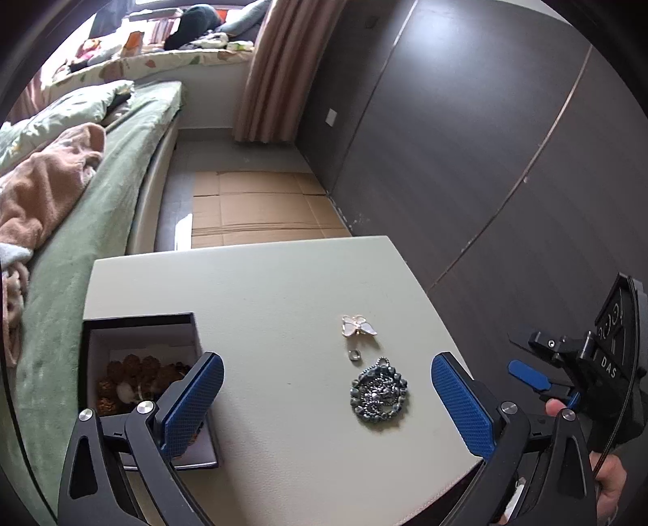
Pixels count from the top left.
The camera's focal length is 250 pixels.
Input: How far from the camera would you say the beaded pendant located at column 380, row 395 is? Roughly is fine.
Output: 222 mm
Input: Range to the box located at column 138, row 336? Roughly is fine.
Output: 156 mm
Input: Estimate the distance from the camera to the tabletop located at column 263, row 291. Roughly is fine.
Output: 266 mm
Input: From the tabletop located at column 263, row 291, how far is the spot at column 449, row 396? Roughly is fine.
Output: 220 mm
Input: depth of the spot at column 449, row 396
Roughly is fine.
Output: 84 mm
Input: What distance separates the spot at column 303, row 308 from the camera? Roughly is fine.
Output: 270 mm
